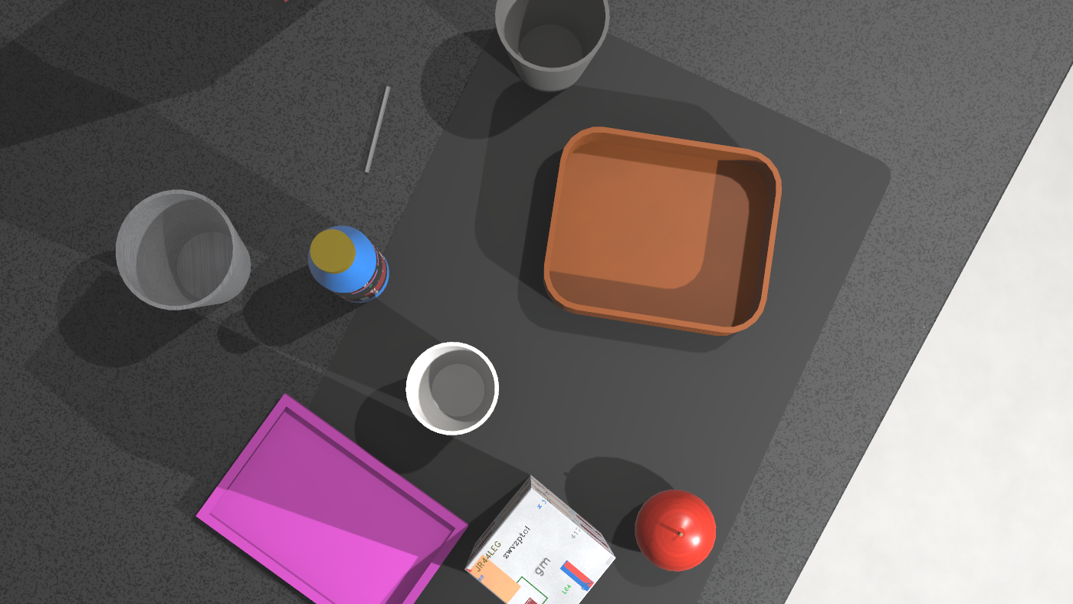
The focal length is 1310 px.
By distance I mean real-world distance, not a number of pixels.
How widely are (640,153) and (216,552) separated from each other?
1.533 ft

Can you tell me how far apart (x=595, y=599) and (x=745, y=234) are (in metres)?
0.317

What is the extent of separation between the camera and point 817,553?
6.099ft

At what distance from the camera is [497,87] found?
1079 millimetres

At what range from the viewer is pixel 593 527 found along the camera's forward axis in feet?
3.393

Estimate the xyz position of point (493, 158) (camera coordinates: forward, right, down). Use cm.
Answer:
(107.4, -3.5, -11.7)

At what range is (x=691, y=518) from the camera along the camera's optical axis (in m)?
0.996

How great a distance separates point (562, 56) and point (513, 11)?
3.06 inches

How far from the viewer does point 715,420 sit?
105.7cm

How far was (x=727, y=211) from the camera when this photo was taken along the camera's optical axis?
1.068 meters

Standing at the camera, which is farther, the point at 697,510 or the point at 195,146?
the point at 195,146

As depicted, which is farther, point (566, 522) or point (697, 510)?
point (697, 510)

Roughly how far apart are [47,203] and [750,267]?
0.574 meters

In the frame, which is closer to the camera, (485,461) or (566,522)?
(566,522)

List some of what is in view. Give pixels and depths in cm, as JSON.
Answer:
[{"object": "box", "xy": [539, 551], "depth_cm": 86.9}, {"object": "bottle", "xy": [348, 264], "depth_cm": 91.6}]

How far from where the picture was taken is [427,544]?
3.427 feet

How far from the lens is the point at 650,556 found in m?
1.005

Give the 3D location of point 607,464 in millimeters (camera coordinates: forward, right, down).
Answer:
(1053, 57, 131)
